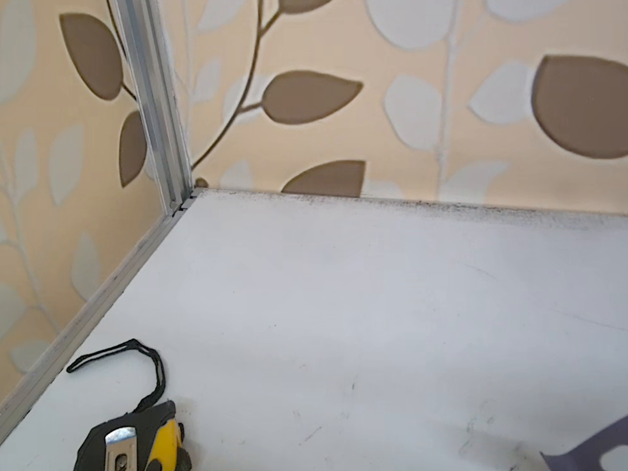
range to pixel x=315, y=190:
550 millimeters
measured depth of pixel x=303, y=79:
487 millimeters
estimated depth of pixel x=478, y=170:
502 millimeters
